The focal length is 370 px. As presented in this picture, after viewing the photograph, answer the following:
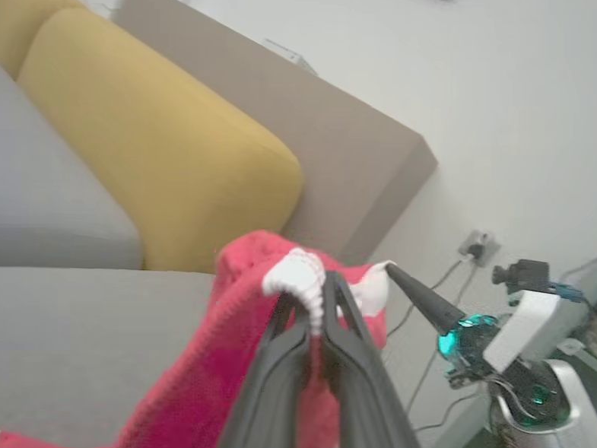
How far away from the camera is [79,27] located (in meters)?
1.365

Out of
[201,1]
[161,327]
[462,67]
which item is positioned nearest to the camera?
[161,327]

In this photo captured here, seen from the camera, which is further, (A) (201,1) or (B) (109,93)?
(A) (201,1)

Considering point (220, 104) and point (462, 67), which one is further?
point (462, 67)

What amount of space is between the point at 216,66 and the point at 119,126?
1.555 feet

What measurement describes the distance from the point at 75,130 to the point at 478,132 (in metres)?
1.236

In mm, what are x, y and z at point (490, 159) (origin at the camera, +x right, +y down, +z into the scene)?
(543, -183, 1036)

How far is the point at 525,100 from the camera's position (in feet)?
3.329

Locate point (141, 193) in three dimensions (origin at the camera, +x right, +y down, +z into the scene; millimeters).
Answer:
(-407, -78, 986)

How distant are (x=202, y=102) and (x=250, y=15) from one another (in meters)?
0.701

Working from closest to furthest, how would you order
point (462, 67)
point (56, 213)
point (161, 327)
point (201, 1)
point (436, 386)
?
point (161, 327)
point (56, 213)
point (436, 386)
point (462, 67)
point (201, 1)

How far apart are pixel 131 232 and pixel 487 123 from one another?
0.981 metres

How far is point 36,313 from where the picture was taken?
42.0 cm

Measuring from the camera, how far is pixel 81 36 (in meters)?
1.332

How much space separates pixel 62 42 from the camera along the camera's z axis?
1392 mm

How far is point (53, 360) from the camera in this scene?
37.5cm

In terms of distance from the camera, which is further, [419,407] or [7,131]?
[419,407]

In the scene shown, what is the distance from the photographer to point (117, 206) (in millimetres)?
878

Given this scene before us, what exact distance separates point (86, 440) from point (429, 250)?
0.965 meters

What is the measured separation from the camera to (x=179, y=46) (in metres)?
1.535

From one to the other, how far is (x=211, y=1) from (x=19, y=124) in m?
1.089

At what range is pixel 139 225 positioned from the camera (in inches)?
37.82

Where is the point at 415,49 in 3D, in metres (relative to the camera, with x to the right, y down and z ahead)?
(0.373, -0.557, 1.199)
